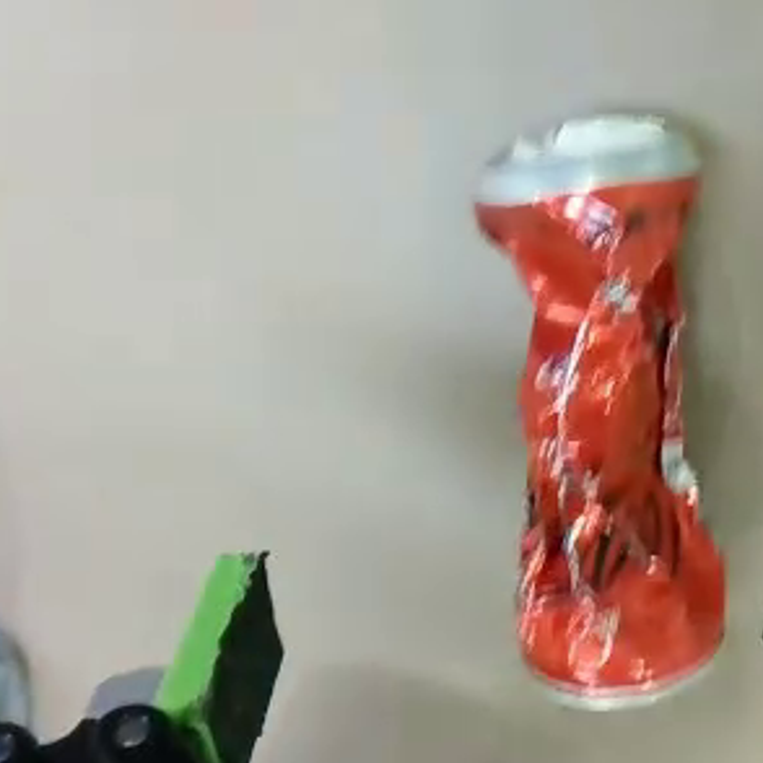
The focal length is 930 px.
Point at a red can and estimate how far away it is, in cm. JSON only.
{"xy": [585, 201], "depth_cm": 17.6}
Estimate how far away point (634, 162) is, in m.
0.181
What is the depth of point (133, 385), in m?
0.256
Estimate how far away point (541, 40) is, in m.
0.220
